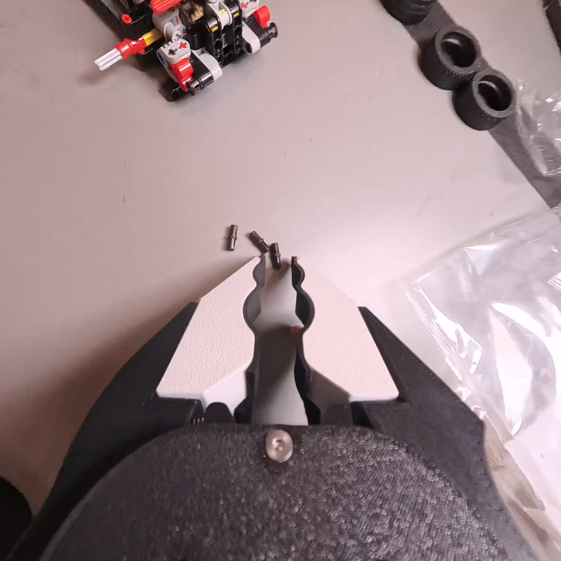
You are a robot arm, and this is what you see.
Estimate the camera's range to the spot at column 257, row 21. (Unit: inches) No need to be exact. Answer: ~6 inches
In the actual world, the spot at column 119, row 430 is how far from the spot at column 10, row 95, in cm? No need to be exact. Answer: ~21 centimetres
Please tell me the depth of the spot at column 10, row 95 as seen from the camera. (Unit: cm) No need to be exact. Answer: ~14 centimetres
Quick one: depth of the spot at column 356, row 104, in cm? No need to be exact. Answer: ~18 centimetres
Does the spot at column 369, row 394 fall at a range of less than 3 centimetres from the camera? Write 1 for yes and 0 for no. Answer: 0
